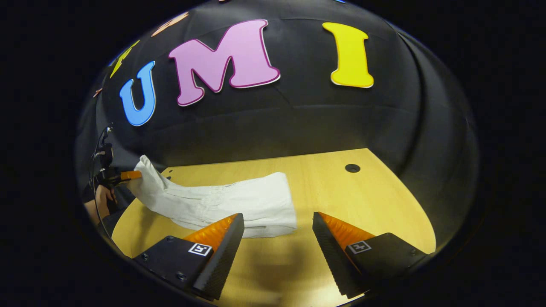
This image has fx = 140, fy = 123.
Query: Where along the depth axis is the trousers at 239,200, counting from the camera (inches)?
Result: I'd say 14.8 in.
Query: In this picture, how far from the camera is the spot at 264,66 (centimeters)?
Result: 32.1 cm or so.
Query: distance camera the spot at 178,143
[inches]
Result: Roughly 20.5 in from the viewpoint.
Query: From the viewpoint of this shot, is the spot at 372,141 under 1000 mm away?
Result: Yes.
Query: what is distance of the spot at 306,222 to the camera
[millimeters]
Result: It's about 279 mm away.
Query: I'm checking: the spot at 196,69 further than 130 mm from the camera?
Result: Yes.
